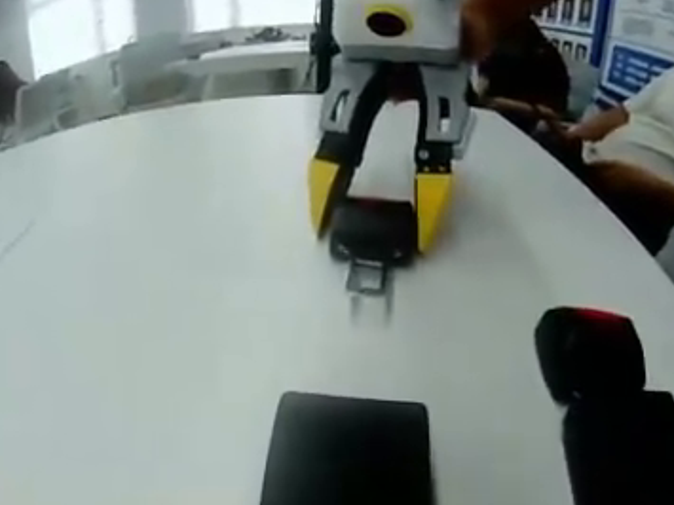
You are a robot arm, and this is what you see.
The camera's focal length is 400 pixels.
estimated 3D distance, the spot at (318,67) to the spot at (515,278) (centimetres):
101.1
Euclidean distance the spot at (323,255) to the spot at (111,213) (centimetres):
20.3
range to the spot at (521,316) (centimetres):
21.4
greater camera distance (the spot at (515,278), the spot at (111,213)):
spot at (111,213)
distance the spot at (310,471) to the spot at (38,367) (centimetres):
17.1
